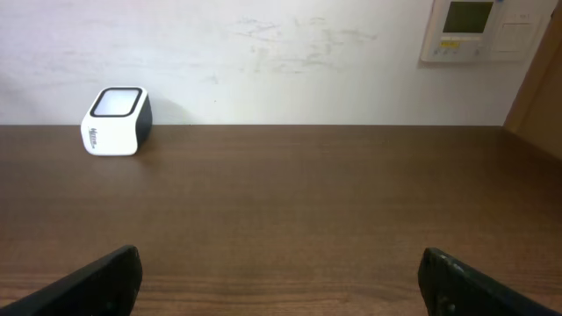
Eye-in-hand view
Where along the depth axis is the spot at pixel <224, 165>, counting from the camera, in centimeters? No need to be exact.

Somewhere near 48cm.

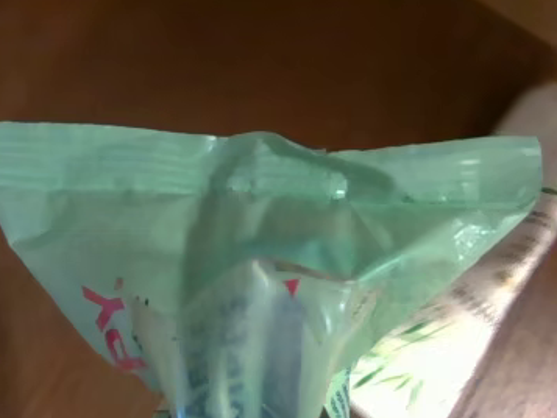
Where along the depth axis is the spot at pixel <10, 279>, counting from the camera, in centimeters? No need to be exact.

Somewhere near 23cm.

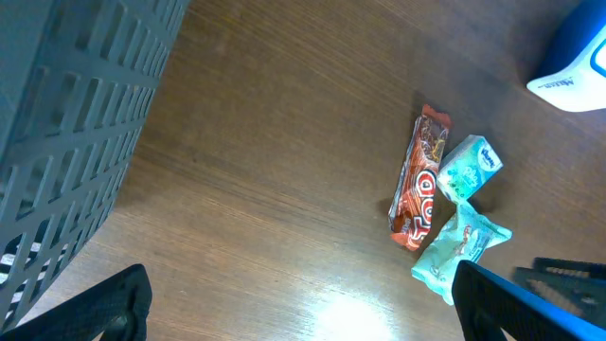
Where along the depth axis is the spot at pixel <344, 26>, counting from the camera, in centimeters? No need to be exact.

Somewhere near 35cm.

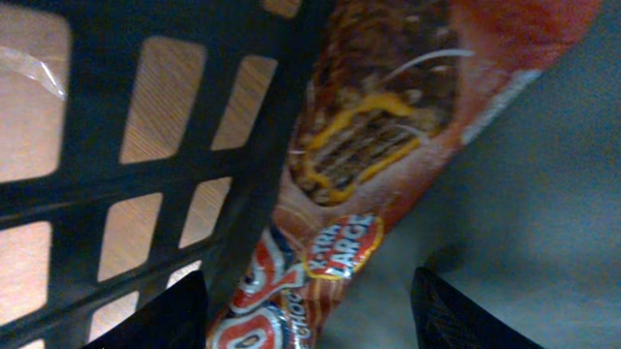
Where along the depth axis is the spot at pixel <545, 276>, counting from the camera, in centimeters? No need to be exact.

Somewhere near 8cm.

